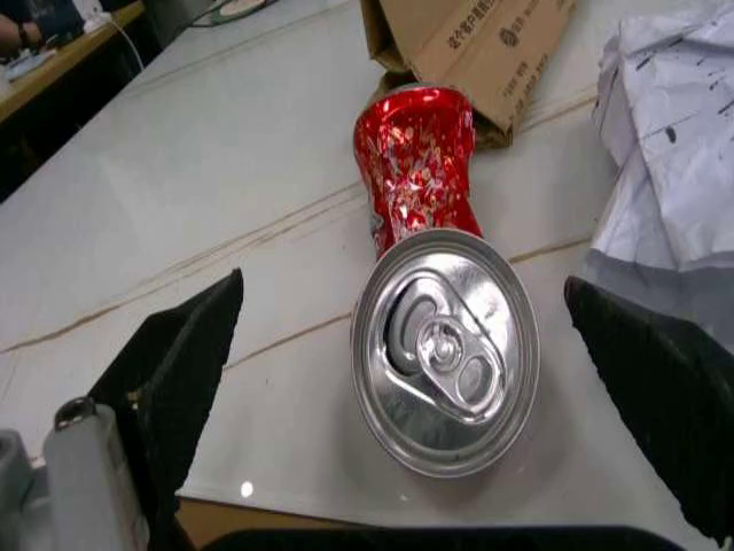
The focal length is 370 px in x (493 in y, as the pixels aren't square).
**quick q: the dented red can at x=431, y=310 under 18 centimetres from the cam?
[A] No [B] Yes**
[B] Yes

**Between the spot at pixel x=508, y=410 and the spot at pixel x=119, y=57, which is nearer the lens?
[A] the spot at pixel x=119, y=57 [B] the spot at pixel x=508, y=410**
[B] the spot at pixel x=508, y=410

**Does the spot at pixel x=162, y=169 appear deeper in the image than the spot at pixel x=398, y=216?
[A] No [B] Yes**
[B] Yes

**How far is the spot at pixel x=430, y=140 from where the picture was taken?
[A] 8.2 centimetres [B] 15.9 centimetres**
[B] 15.9 centimetres

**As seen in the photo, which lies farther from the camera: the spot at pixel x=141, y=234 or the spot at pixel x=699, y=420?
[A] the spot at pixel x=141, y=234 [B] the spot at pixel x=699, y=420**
[A] the spot at pixel x=141, y=234

